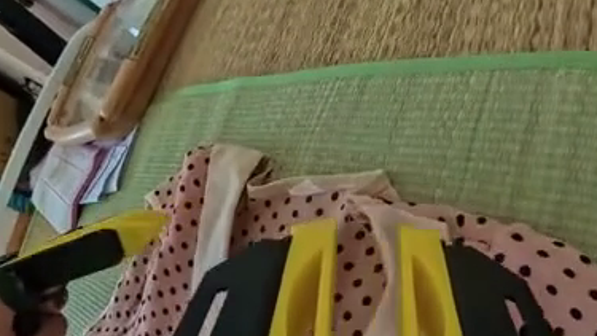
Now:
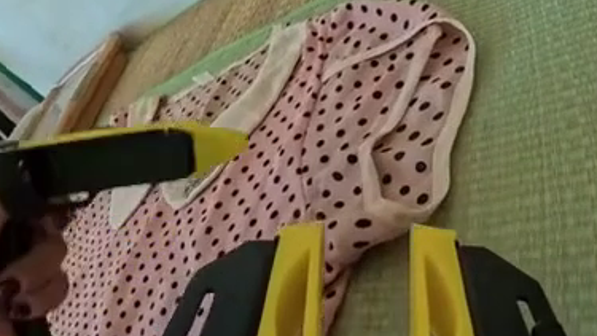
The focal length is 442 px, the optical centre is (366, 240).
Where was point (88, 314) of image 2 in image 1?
out of view
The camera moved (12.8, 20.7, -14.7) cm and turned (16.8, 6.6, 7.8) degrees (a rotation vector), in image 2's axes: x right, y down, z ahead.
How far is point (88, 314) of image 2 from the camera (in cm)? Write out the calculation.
Match in image 1: out of view, so can't triangulate
Depth ≈ 37.9 cm
